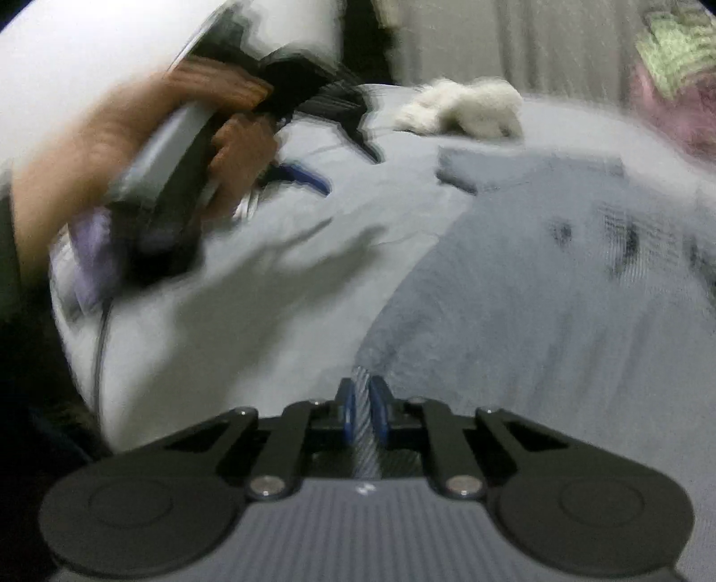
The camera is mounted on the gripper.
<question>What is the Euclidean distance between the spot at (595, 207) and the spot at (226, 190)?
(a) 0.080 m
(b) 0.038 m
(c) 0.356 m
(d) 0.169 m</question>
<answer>c</answer>
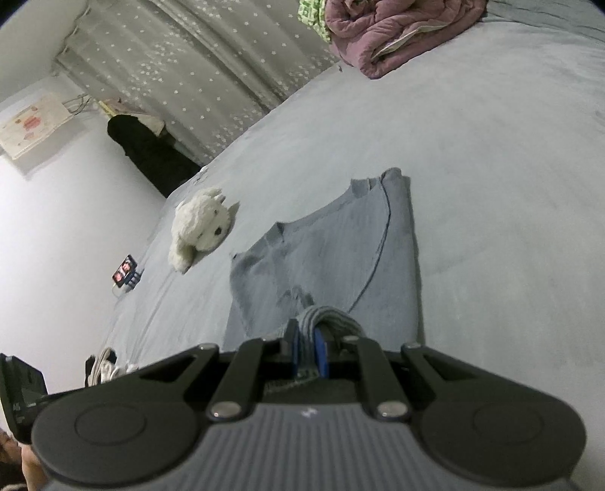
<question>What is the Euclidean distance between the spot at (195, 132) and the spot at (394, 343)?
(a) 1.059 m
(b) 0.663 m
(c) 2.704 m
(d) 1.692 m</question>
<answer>c</answer>
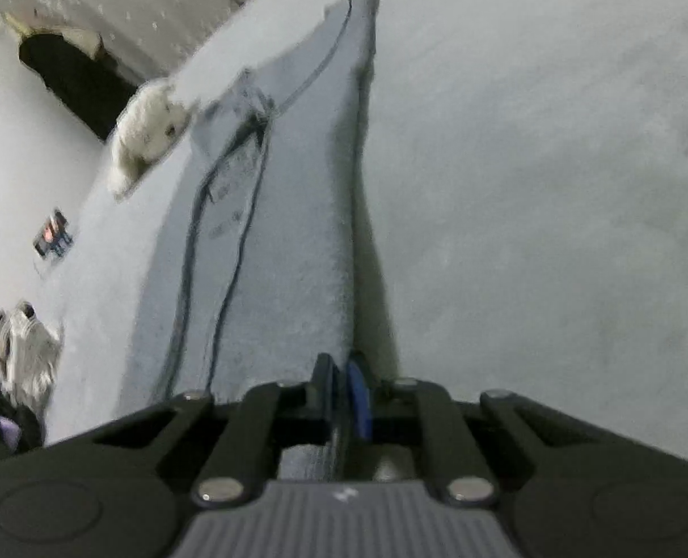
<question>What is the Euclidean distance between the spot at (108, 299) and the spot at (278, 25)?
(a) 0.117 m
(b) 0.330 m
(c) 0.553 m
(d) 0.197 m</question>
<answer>c</answer>
